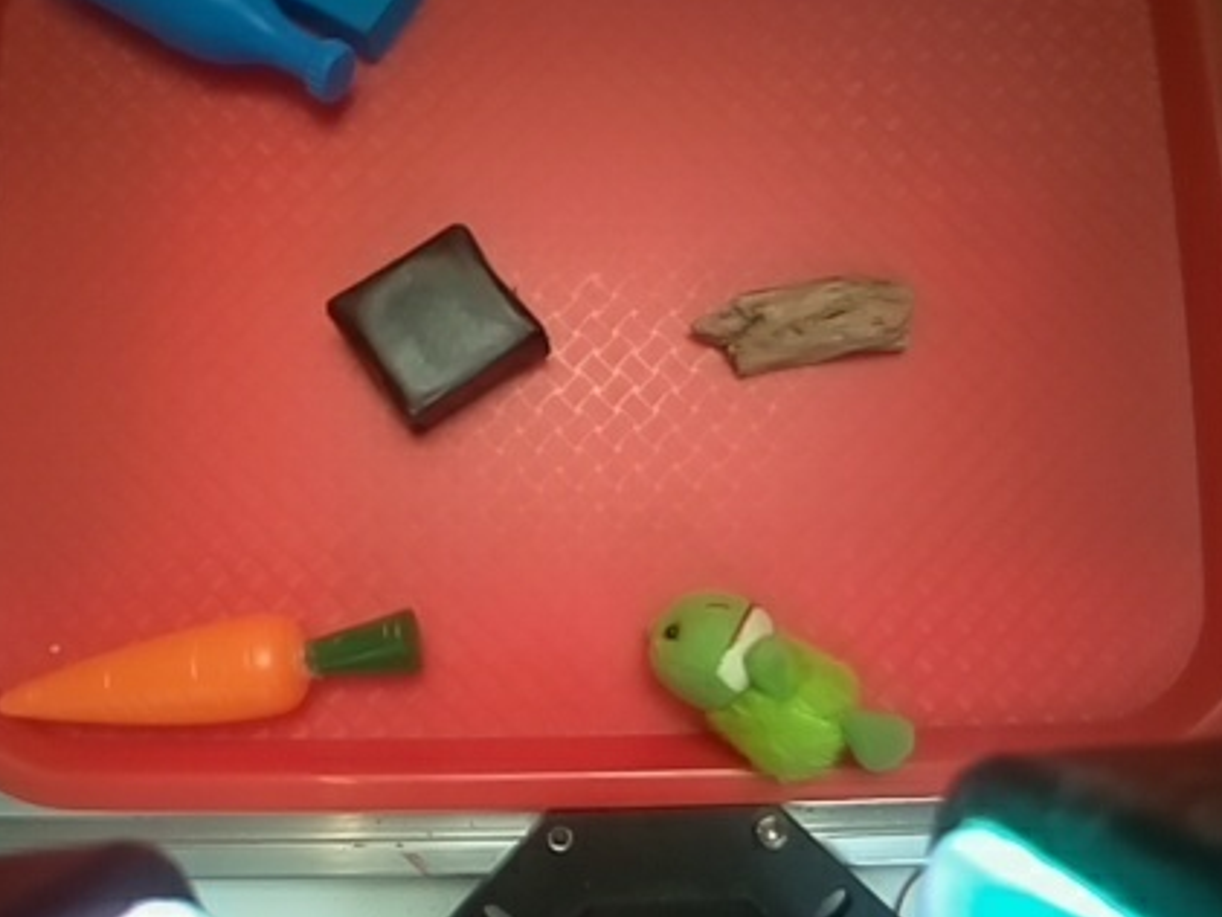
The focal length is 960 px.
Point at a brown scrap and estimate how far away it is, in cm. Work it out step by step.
Location: (808, 326)
Endpoints: (696, 342), (911, 307)
Size in the image = √((911 − 696)² + (342 − 307)²) = 218 px
Physical size ≈ 6.5 cm
Distance from the camera = focal length × physical size / size in the image = 960 × 6.5 / 218 = 28.6 cm
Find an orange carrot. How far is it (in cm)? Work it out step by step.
Location: (204, 674)
Endpoints: (14, 689), (418, 652)
Size in the image = √((418 − 14)² + (689 − 652)²) = 406 px
Physical size ≈ 11.8 cm
Distance from the camera = focal length × physical size / size in the image = 960 × 11.8 / 406 = 27.9 cm
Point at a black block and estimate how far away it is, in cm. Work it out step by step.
Location: (436, 326)
Endpoints: (371, 370), (506, 285)
Size in the image = √((506 − 371)² + (370 − 285)²) = 160 px
Physical size ≈ 4.5 cm
Distance from the camera = focal length × physical size / size in the image = 960 × 4.5 / 160 = 27.0 cm
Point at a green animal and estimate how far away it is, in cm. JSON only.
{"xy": [767, 683], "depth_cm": 25.0}
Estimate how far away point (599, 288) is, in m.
0.294
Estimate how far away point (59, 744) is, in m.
0.276
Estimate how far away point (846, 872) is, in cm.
27.4
